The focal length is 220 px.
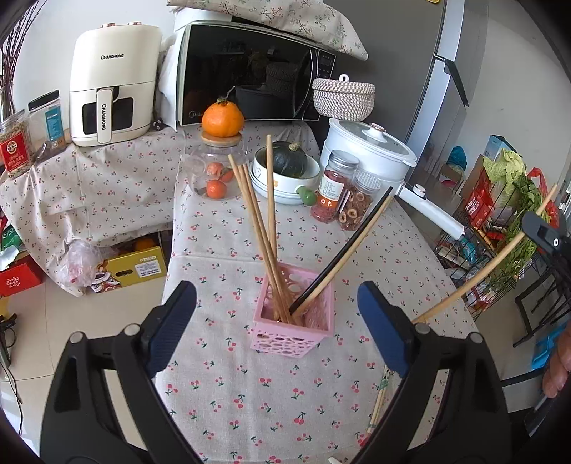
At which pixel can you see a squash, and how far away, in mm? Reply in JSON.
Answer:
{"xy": [285, 171], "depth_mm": 449}

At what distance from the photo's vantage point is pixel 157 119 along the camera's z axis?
18.27 inches

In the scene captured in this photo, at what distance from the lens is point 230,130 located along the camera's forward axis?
375mm

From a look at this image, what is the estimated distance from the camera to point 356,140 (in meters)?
0.40

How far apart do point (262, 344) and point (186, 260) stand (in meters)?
0.18

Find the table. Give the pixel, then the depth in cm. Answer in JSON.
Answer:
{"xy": [271, 400], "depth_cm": 19.8}

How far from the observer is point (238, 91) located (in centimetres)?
45.7

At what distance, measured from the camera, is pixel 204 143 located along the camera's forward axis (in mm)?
394

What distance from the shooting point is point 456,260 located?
0.50 metres

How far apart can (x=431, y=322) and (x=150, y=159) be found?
719 mm

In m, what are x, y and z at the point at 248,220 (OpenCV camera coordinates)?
(-0.053, -0.007, 0.419)

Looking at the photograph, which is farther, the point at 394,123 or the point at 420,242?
the point at 394,123

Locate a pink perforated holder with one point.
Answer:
[292,323]

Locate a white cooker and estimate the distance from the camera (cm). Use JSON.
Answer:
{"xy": [367, 150], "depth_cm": 39.7}

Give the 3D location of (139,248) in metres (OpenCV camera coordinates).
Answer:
(-0.398, 0.070, 0.553)

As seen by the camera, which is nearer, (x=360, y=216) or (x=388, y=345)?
(x=388, y=345)

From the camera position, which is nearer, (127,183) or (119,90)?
(119,90)

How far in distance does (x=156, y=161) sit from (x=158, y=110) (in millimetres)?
138

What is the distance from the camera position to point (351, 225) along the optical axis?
1.496ft

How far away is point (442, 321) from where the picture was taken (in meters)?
0.31

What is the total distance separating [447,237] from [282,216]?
0.58 metres

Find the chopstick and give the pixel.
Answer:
(489,264)
